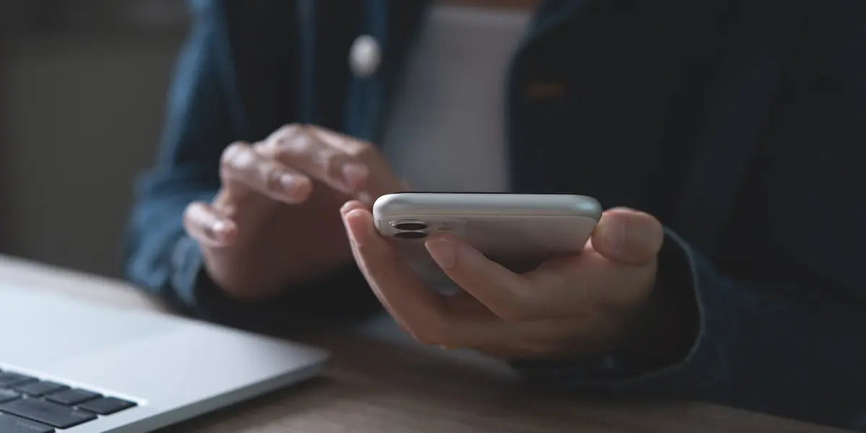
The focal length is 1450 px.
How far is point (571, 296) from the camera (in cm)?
49.2
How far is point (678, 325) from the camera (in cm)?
54.6
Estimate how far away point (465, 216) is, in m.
0.438
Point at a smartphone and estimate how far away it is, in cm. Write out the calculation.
Position in the image: (486, 226)
Edge pixels: (377, 229), (595, 225)
Size in pixels = √((595 − 377)² + (229 − 225)²) = 218 px
True size ≈ 6.8 cm
Depth = focal length × true size / size in pixels = 1450 × 6.8 / 218 = 45.2 cm
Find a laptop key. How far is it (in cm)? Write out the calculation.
Position in the image: (107, 405)
Edge pixels: (78, 406), (135, 404)
Size in pixels = √((135 − 78)² + (406 − 404)²) = 57 px
True size ≈ 1.8 cm
Depth = focal length × true size / size in pixels = 1450 × 1.8 / 57 = 45.8 cm
